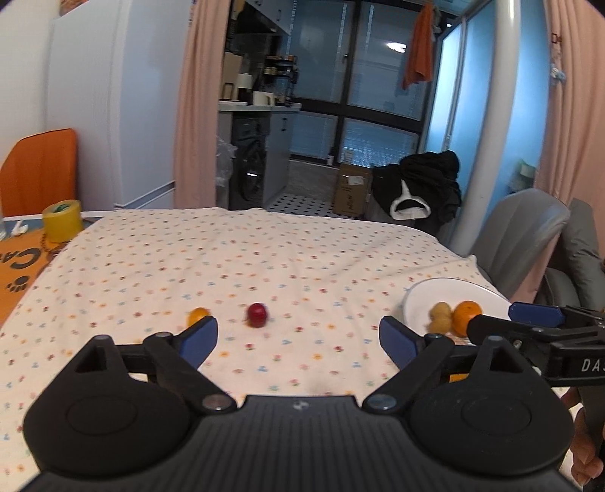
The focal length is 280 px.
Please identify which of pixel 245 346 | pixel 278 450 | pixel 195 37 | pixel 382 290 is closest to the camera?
pixel 278 450

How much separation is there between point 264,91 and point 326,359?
284.9 cm

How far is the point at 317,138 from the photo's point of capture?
271.1 centimetres

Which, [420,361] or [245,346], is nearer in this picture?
[420,361]

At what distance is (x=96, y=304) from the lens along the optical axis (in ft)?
0.854

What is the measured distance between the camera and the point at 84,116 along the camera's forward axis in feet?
2.290

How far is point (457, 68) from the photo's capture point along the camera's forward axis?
1.421 metres

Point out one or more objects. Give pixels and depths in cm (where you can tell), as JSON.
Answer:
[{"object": "red fruit", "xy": [258, 314], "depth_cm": 27.8}, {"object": "small orange fruit", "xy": [197, 315]}, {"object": "flowered cloth", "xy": [235, 257], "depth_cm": 39.3}, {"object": "white plate", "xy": [446, 291], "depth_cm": 33.5}]

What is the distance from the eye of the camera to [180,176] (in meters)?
1.125

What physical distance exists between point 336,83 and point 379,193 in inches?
72.95

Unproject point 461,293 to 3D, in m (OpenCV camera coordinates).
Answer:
(0.218, 0.054, 0.336)

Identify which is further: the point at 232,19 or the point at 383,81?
the point at 383,81

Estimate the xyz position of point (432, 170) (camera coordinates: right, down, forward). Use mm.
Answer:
(588, -369, 1125)

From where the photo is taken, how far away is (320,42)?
225.7 centimetres

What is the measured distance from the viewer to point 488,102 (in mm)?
947

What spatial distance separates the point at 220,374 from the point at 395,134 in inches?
109.76

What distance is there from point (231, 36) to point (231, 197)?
3.387 feet

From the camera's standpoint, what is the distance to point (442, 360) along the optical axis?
7.6 centimetres
